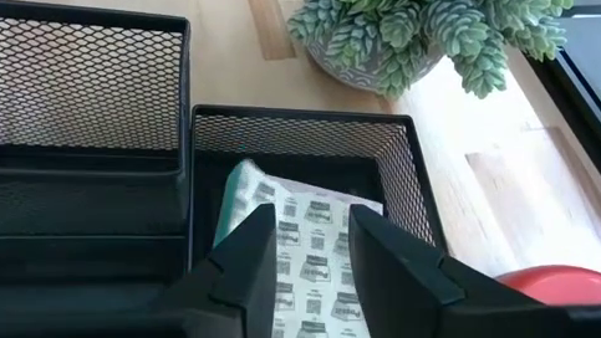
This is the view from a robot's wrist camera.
From the viewpoint of this photo, the organizer at (74, 154) is 19 cm away.
The spot at (100, 264) sits 17 cm from the camera.
The camera depth at the spot at (8, 100) is 15 cm.
The spot at (559, 103) appears at a camera distance of 29 cm.
A string stretched from the spot at (591, 240) to the spot at (548, 122) would measure 8 cm.
Compared with the spot at (32, 66), the spot at (500, 10) is farther from the lens by 3 cm.
The spot at (548, 122) has a depth from the camera of 29 cm.
The camera depth at the spot at (591, 240) is 25 cm.
